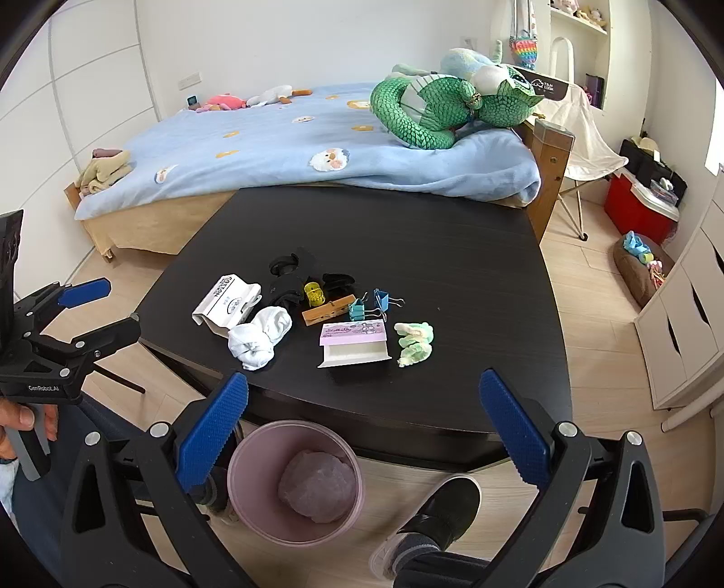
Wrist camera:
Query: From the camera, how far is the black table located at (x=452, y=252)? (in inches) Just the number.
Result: 14.2
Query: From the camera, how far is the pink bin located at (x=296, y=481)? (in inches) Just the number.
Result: 18.3
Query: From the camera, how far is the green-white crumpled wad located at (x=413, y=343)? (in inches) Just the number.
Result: 9.8
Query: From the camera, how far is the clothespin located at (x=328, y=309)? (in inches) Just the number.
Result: 11.7
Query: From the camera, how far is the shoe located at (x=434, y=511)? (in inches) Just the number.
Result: 15.4
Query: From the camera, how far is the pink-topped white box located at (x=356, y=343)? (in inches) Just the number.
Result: 10.3
